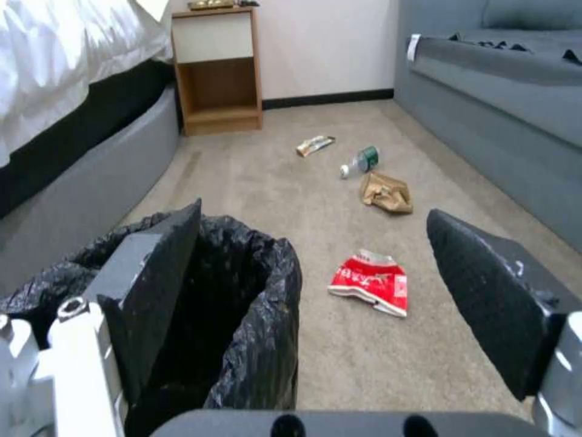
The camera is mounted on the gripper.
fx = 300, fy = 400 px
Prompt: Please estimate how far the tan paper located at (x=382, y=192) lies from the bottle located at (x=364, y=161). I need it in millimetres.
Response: ~199 millimetres

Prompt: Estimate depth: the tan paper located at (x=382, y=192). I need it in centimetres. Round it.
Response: About 91 centimetres.

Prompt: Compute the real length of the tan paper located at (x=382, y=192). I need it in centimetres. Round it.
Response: Looks like 16 centimetres.

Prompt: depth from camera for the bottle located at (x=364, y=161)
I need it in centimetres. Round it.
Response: Depth: 108 centimetres.

